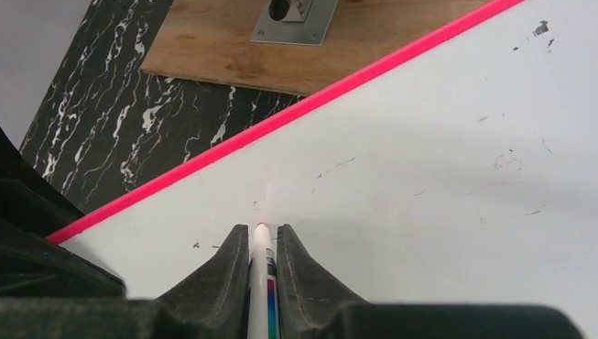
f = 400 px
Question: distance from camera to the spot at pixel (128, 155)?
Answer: 52.6cm.

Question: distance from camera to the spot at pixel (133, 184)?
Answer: 50.3cm.

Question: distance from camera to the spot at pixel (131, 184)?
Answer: 50.4cm.

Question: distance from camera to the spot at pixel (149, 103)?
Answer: 54.8cm.

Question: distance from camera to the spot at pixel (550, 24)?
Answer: 17.7cm.

